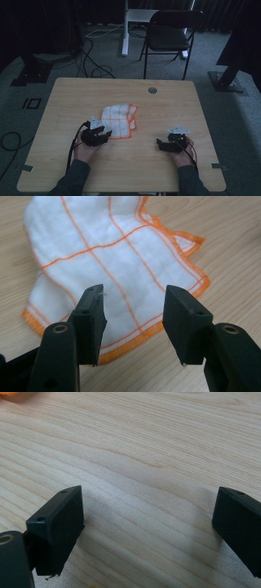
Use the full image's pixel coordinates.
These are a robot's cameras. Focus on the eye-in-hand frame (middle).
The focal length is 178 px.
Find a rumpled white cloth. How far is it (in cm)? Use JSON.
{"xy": [108, 256], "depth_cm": 16.1}
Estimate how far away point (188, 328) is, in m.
0.08
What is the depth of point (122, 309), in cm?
15.1
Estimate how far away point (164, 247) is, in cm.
18.2
